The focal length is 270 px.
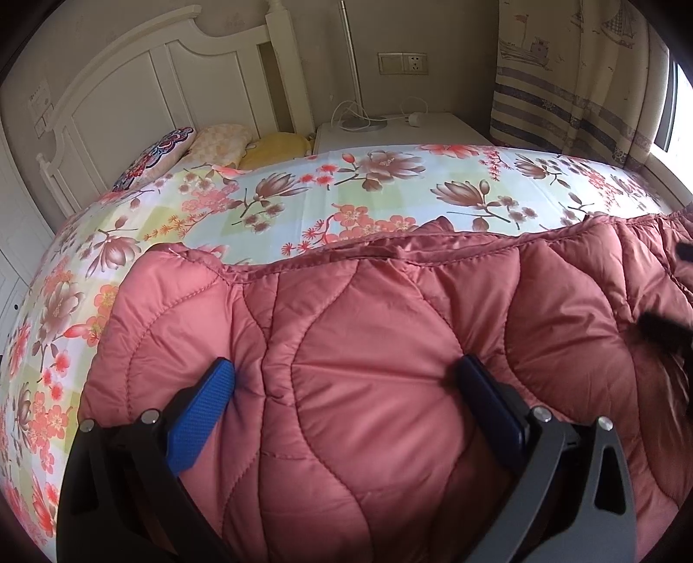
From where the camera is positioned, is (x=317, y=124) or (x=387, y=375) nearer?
(x=387, y=375)

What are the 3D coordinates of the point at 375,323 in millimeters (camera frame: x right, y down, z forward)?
(13, 17, 114)

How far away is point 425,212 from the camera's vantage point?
0.212 meters

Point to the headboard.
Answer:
(130,87)

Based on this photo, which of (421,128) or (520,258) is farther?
(421,128)

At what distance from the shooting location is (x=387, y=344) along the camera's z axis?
0.362 ft

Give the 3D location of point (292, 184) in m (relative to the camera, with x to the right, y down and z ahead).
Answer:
(-0.057, -0.109, 0.271)

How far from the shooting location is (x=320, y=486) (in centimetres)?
7.8

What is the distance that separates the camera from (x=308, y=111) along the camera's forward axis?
31.08 inches

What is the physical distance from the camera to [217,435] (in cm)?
9.0

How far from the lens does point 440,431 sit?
3.56 inches

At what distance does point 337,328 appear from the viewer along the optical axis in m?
0.113

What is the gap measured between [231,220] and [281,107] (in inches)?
30.74

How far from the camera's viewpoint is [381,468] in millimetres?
82

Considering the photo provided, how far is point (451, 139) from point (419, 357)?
0.752 metres

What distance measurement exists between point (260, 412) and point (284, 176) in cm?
26.0

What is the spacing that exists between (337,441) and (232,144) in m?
0.878

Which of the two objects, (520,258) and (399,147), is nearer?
(520,258)
